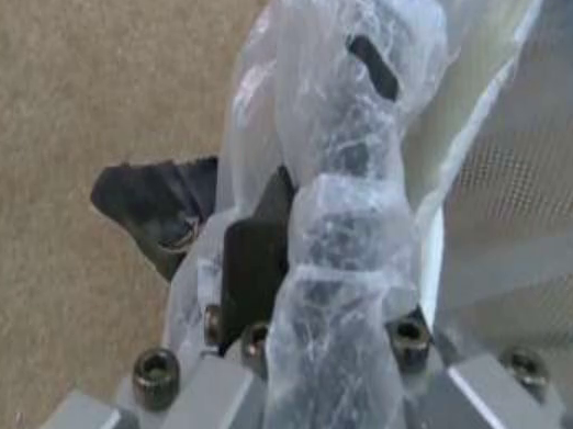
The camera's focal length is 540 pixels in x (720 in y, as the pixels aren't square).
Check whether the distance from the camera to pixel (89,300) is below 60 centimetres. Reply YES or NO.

YES.

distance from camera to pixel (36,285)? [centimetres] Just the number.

36.4

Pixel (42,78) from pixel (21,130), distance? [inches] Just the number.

1.5

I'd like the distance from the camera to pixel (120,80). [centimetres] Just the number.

43.1

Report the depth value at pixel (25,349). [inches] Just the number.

13.8

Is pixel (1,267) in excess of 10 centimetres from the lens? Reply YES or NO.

YES.

